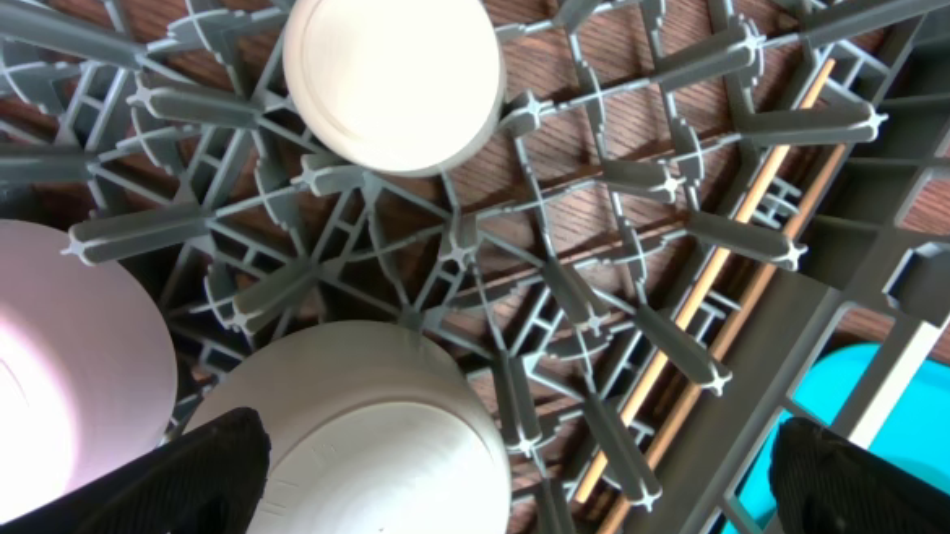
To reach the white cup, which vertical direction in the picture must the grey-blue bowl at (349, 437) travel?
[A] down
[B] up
[B]
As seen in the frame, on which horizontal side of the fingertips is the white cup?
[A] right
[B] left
[B]
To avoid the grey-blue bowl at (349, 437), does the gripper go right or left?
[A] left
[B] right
[B]
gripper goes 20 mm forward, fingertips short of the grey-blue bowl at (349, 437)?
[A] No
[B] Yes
[B]
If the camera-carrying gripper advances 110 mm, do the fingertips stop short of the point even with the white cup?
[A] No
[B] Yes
[A]
